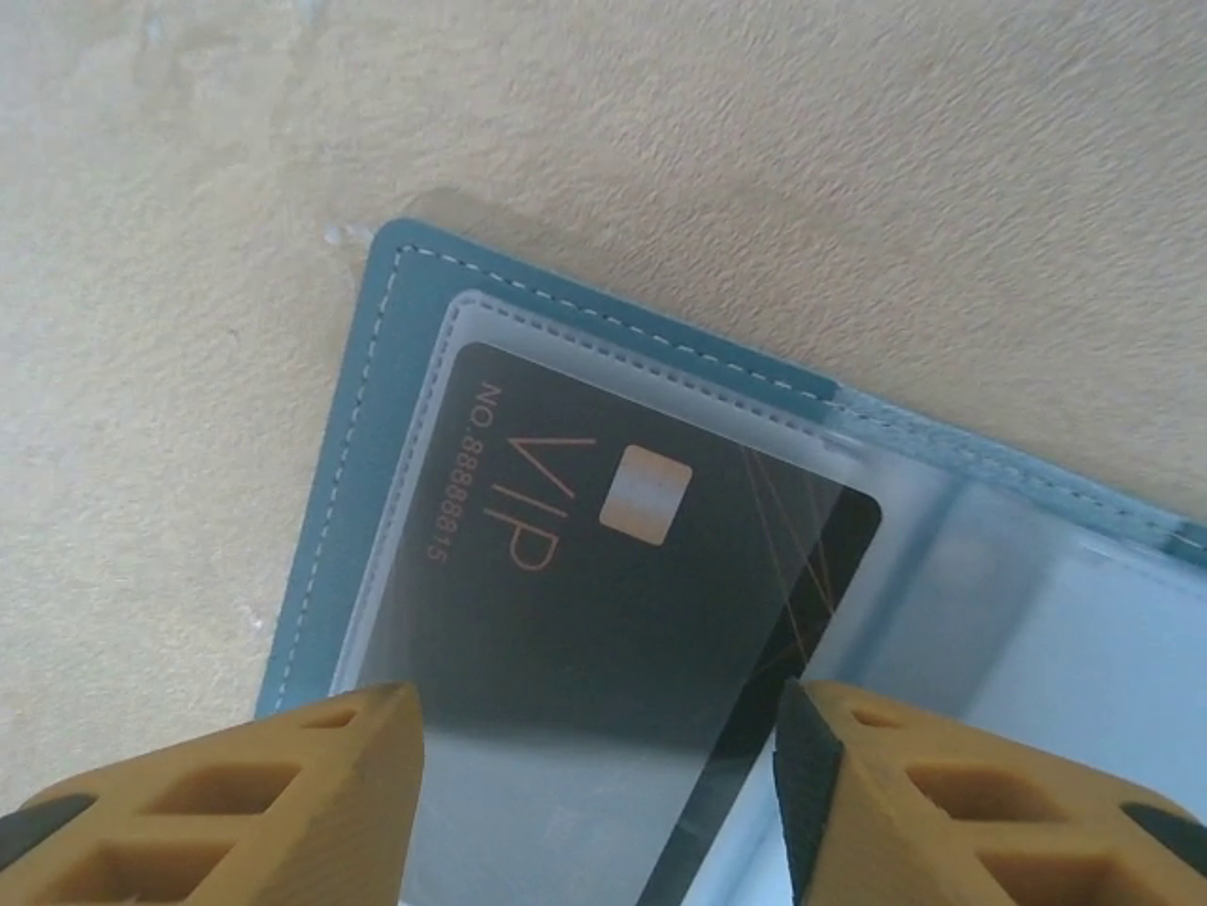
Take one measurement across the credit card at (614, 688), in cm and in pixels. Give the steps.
Actual size ≈ 5.5 cm
Opposite edges: (388, 600), (762, 746)
Apparent size = √((762 - 388)² + (746 - 600)²) = 401 px
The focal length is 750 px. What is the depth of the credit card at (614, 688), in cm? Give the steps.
Depth = focal length × actual size / apparent size = 750 × 5.5 / 401 = 10.3 cm
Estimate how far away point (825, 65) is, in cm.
8.4
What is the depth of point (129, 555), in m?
0.114
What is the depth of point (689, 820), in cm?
10.4
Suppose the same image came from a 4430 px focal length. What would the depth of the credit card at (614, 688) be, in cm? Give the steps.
Depth = focal length × actual size / apparent size = 4430 × 5.5 / 401 = 60.8 cm
